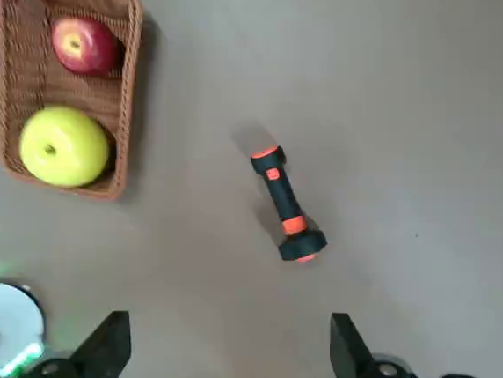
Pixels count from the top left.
Check whether the wicker basket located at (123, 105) sits less than 51 centimeters away from the jaw tips.
1. Yes
2. No
Answer: 1
How far sideways, vertically and forward or back is the scanner from the tool tip?
1. 5 centimeters right; 1 centimeter up; 34 centimeters forward
2. 5 centimeters left; 1 centimeter up; 34 centimeters forward
Answer: 1
